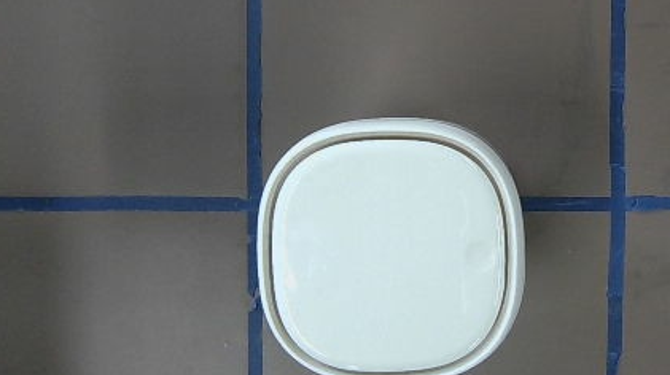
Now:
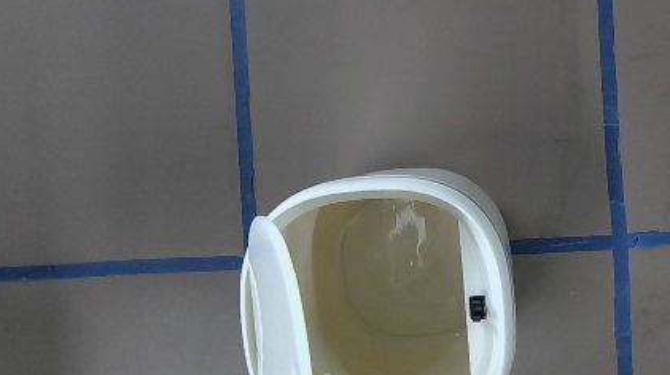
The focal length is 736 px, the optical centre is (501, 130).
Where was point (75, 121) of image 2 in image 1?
[82, 53]
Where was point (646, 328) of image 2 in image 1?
[638, 288]
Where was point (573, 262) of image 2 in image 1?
[572, 222]
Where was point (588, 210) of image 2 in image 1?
[589, 172]
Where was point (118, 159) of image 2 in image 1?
[124, 94]
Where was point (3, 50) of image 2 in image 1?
out of view
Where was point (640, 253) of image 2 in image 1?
[637, 216]
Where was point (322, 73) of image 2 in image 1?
[335, 21]
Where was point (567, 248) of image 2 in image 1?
[566, 208]
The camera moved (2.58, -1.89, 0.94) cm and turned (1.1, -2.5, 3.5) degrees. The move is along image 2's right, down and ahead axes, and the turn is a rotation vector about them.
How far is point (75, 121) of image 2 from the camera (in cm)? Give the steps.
Match in image 1: (82, 53)
Lens distortion: small
Without the rotation = (82, 53) rotated by (-1.1, 2.5, -3.5) degrees = (121, 93)
Parallax in x = 121 − 75 = 46 px
Pixels from centre = 121 − 501 = -380 px
Depth = (focal length × move right − pixels from centre × move ahead) ÷ parallax = (736 × 2.58 − (-380) × 0.94) ÷ 46 = (1898.88 − (-357.2)) ÷ 46 = 2256.08 ÷ 46 = 49.0 cm
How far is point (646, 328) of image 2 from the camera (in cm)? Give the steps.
Match in image 1: (638, 288)
Lens distortion: small
Without the rotation = (638, 288) rotated by (-1.1, 2.5, -3.5) degrees = (682, 295)
Parallax in x = 682 − 646 = 36 px
Pixels from centre = 682 − 501 = 181 px
Depth = (focal length × move right − pixels from centre × move ahead) ÷ parallax = (736 × 2.58 − 181 × 0.94) ÷ 36 = (1898.88 − 170.14) ÷ 36 = 1728.74 ÷ 36 = 48.0 cm
